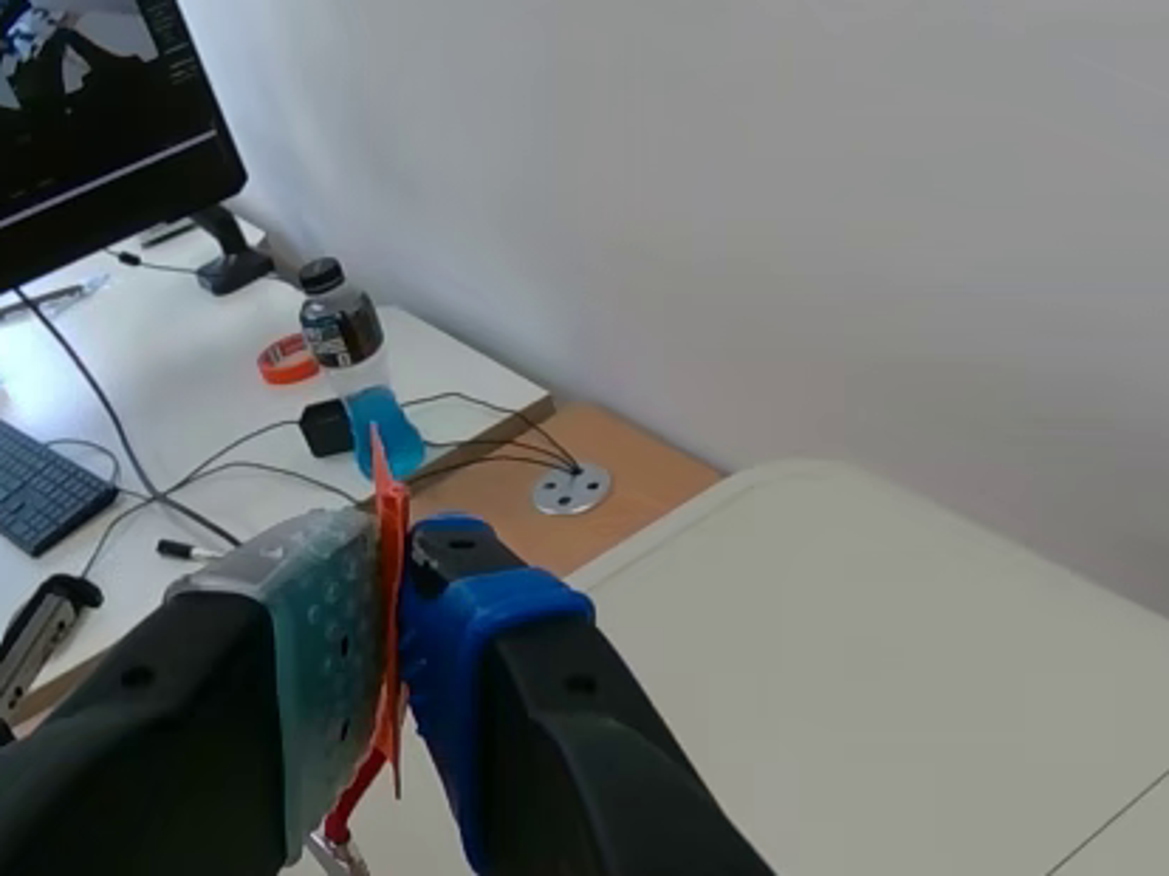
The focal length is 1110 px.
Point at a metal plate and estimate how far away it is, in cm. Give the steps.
Pixel: (560, 493)
Endpoints: (532, 499), (612, 482)
Apparent span = sqrt((612 - 532)**2 + (499 - 482)**2) = 82 px
Physical span ~ 7.5 cm
Distance = focal length * physical span / apparent span = 1110 * 7.5 / 82 = 101.5 cm
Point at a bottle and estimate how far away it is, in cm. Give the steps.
Pixel: (343, 326)
Endpoints: (313, 261), (404, 474)
Apparent span = sqrt((404 - 313)**2 + (474 - 261)**2) = 232 px
Physical span ~ 22.4 cm
Distance = focal length * physical span / apparent span = 1110 * 22.4 / 232 = 107.2 cm
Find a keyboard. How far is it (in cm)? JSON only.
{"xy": [15, 481], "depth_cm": 127.1}
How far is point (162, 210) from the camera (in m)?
1.36
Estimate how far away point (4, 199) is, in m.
1.27
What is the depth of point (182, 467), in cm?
121.6
